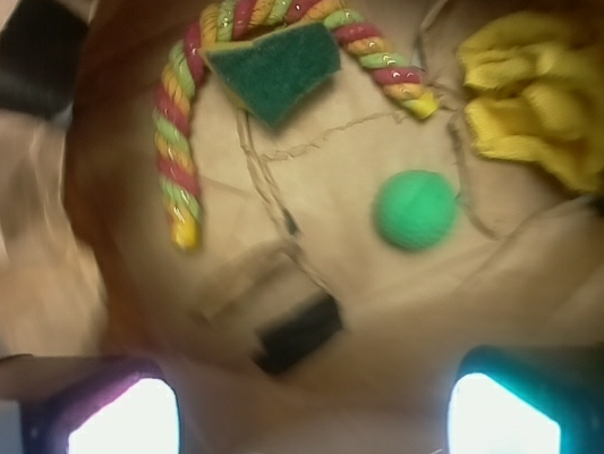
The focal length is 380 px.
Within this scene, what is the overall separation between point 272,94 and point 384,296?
12.4cm

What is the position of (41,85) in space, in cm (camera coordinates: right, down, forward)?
(-8.0, -4.4, 11.2)

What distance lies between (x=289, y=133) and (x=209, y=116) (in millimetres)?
44

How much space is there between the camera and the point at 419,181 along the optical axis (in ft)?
0.593

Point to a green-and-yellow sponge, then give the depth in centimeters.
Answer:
(277, 73), 17.4 centimeters

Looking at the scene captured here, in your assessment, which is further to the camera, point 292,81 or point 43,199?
point 292,81

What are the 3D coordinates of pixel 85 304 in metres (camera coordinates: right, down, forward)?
(-0.065, 0.023, 0.108)

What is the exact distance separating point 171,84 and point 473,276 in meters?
0.192

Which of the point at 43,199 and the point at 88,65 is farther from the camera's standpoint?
the point at 88,65

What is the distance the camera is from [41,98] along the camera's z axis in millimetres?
112

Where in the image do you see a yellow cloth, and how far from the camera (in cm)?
[547,112], 17.0 cm

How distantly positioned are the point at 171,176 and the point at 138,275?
0.059 meters

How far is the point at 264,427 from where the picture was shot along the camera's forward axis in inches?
8.33

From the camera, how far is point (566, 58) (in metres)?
0.149

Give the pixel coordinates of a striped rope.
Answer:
(178, 142)

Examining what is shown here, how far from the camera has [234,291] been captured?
7.29 inches

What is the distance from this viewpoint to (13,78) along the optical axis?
108mm

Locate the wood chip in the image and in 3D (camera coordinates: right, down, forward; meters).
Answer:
[240,285], at (-0.030, 0.029, 0.184)

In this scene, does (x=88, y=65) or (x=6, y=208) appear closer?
(x=6, y=208)

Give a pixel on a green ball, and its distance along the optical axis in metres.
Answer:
(415,209), 0.178 metres

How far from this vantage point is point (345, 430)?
21.3 cm

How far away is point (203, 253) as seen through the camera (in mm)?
206
